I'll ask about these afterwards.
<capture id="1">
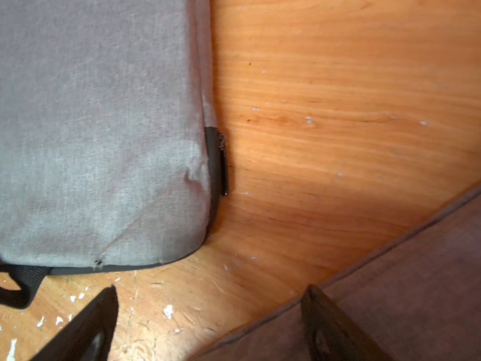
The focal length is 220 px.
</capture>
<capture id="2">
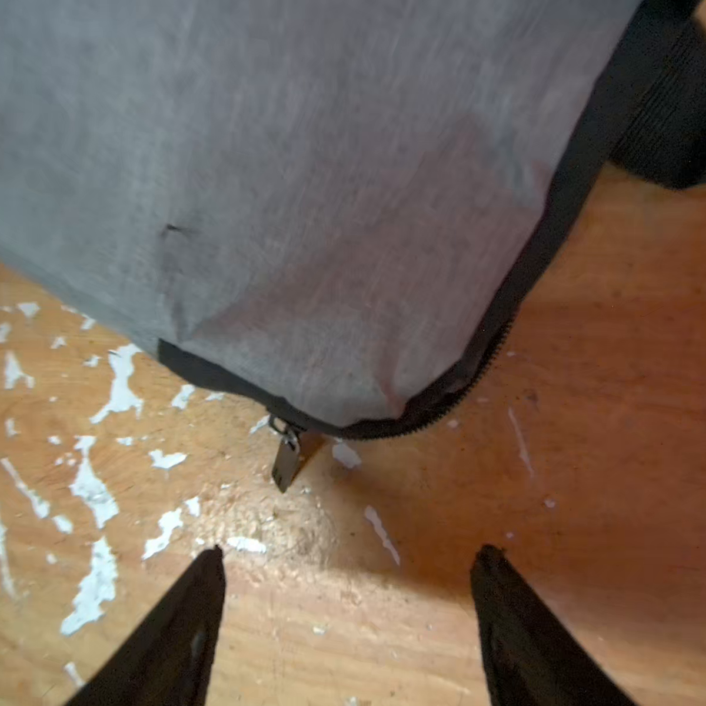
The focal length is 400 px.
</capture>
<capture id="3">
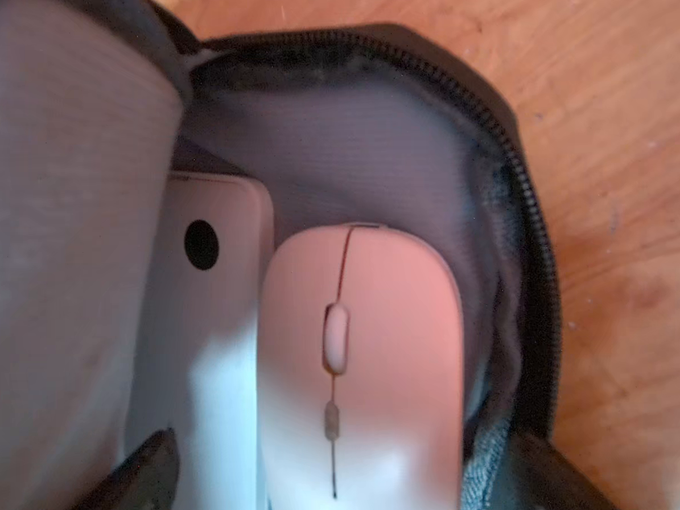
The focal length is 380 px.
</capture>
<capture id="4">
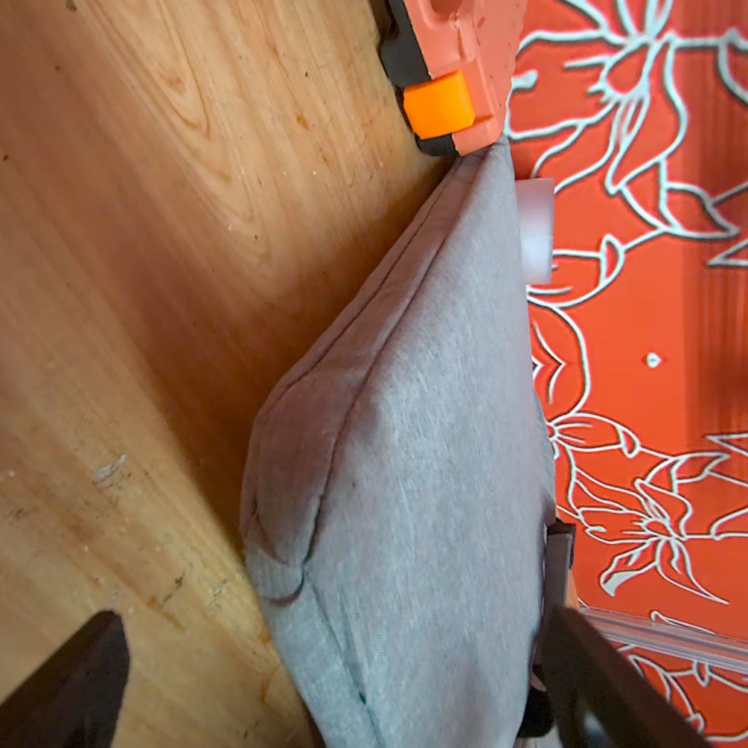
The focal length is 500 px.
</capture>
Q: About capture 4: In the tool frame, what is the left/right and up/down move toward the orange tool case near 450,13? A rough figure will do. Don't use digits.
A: seventy millimetres to the right / one hundred twenty-one millimetres up
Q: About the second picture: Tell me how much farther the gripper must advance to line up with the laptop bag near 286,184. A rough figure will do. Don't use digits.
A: thirty-six millimetres
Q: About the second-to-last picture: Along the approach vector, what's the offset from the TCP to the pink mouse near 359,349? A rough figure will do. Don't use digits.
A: twenty millimetres
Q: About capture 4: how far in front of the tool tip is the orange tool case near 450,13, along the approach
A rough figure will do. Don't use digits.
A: two hundred seventy-one millimetres
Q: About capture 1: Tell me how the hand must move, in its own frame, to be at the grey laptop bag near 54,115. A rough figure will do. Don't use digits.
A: one hundred six millimetres to the left / fifty-five millimetres up / eighty-five millimetres forward
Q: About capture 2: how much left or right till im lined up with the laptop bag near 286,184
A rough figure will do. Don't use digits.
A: seventeen millimetres to the left
